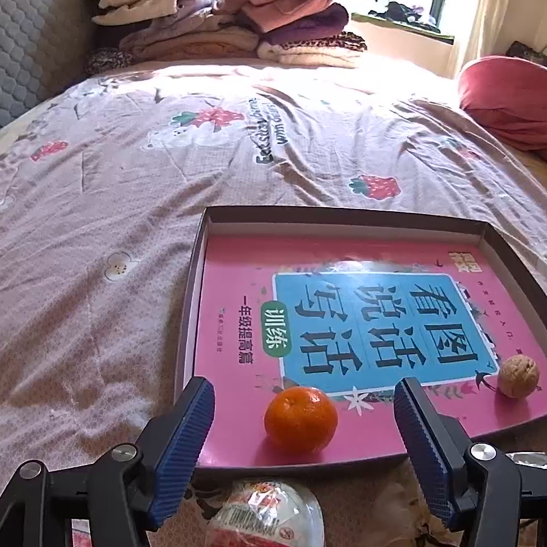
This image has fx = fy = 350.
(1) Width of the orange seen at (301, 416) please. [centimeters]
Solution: 3.9 cm.
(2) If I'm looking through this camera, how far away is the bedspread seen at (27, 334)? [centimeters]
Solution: 19.6 cm.
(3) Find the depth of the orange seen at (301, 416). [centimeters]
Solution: 17.1 cm.
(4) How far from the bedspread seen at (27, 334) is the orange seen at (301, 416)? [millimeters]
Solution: 212 mm.
